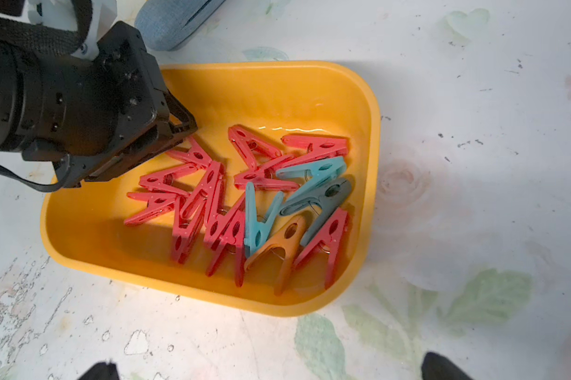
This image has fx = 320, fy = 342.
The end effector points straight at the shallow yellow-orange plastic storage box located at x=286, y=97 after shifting 0.020 meters to the right and 0.035 meters up.
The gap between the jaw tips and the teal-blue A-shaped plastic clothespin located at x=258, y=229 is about 0.159 meters.
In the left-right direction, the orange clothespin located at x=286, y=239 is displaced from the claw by 0.018 meters to the right.
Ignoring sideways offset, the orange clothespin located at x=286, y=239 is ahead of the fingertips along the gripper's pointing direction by 0.139 meters.
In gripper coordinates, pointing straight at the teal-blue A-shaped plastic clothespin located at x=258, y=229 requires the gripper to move down.
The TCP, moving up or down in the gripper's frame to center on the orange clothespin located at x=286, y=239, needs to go 0.051 meters down.
